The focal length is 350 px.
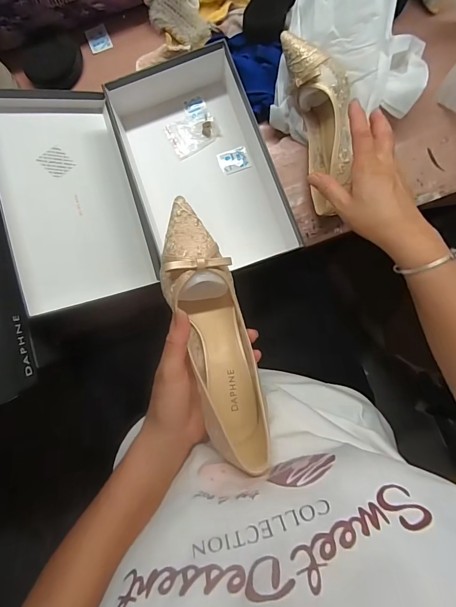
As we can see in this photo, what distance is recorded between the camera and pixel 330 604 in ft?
0.70

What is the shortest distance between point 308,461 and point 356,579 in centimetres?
8.5

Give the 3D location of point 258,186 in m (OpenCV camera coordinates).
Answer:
(0.045, -0.181, 0.523)

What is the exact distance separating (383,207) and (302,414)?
0.22 metres

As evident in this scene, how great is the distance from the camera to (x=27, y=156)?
17.16 inches

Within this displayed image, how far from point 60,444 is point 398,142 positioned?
60.1 cm

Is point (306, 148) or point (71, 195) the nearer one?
point (71, 195)

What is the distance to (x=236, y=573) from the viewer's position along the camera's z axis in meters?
0.24

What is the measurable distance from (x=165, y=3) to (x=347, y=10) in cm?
26.4

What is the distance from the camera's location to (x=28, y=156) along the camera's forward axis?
1.434 feet

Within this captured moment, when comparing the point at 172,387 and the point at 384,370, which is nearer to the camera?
the point at 172,387

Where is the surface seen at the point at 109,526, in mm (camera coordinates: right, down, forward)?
(-104, 186, 326)

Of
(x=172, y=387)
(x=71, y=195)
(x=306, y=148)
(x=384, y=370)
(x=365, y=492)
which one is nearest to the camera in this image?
(x=365, y=492)

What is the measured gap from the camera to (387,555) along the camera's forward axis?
0.23 m

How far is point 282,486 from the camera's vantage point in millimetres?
282

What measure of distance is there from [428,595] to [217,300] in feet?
0.82

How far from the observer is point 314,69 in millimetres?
430

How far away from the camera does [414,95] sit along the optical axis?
45.8 cm

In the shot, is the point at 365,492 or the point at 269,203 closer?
the point at 365,492

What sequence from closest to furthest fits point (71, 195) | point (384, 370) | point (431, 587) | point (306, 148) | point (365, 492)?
1. point (431, 587)
2. point (365, 492)
3. point (71, 195)
4. point (306, 148)
5. point (384, 370)

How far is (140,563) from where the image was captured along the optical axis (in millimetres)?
255

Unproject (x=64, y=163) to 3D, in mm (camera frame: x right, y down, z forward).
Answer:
(-240, -208, 468)

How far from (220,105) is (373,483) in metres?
0.50
